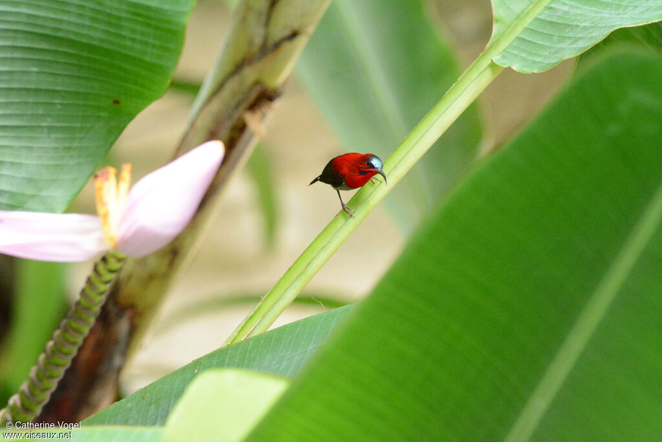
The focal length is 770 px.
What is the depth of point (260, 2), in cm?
96.6
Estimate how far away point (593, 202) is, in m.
0.544
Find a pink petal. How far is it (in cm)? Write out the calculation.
Location: (167, 199)
Edge pixels: (122, 251), (219, 141)
Size in pixels = sqrt((219 - 122)^2 + (251 - 141)^2) = 147 px
Real size ≈ 15.2 cm
Distance from the camera = focal length * real size / size in pixels = 770 * 15.2 / 147 = 79.6 cm
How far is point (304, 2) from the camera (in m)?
0.950
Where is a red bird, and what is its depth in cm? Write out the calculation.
Location: (350, 173)
Edge pixels: (308, 185), (381, 162)
Size in pixels = sqrt((381 - 308)^2 + (185 - 162)^2) = 77 px
Real size ≈ 8.4 cm
Distance from the camera = focal length * real size / size in pixels = 770 * 8.4 / 77 = 84.0 cm
